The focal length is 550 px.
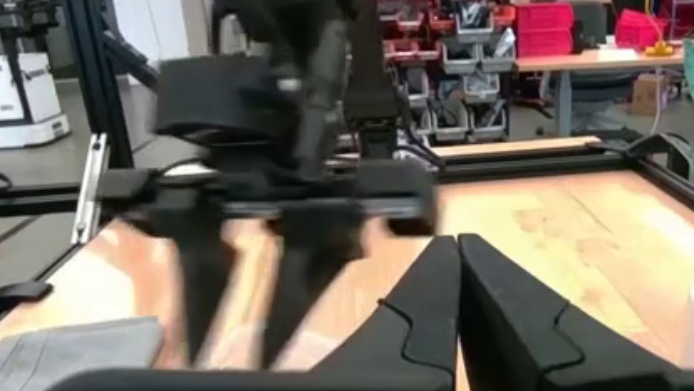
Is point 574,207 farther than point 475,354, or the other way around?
point 574,207

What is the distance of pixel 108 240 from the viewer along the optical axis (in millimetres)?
635

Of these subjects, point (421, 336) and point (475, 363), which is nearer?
point (421, 336)

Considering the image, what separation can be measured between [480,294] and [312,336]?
0.365 meters

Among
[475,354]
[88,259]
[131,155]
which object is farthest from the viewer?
[131,155]

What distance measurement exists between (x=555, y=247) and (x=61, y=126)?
4072 millimetres

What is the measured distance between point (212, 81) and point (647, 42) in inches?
99.97

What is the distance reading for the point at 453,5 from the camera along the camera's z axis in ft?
7.047

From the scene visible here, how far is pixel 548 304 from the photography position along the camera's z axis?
72 mm

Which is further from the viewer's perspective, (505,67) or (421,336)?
(505,67)

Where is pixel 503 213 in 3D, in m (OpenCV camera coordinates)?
(0.181, 0.021, 0.614)

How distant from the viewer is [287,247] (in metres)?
0.253

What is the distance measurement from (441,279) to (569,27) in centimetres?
256.0

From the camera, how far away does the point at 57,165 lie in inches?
138.06

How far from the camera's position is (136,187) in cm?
27.9

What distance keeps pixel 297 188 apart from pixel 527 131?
3.070 m

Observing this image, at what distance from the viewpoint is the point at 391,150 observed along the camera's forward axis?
2.375ft

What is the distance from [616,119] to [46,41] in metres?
3.798

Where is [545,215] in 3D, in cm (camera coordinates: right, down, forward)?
(22.6, 2.3, 59.9)

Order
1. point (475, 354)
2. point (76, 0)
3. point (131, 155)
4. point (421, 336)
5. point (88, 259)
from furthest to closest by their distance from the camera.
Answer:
point (131, 155)
point (76, 0)
point (88, 259)
point (475, 354)
point (421, 336)

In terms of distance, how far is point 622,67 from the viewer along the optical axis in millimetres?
2159

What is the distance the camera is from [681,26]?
10.915ft

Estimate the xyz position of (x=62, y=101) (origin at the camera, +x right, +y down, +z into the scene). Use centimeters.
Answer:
(-194.7, -65.4, 391.8)
